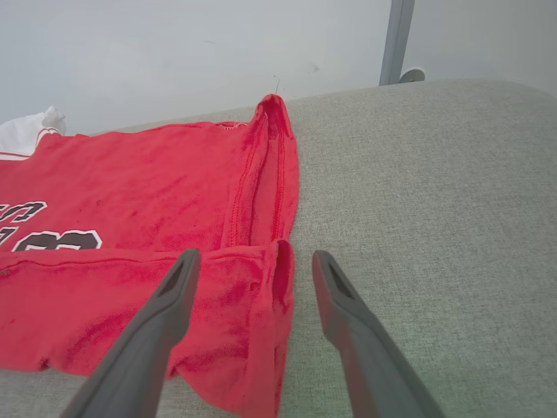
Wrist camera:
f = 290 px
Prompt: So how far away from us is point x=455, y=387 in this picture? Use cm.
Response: 13.7

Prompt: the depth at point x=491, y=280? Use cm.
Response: 17.0

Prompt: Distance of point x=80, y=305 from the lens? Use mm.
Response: 164

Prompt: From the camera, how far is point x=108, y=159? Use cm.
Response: 27.3

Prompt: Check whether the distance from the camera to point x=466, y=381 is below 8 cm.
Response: No

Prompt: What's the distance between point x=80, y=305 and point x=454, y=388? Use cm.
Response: 21.1

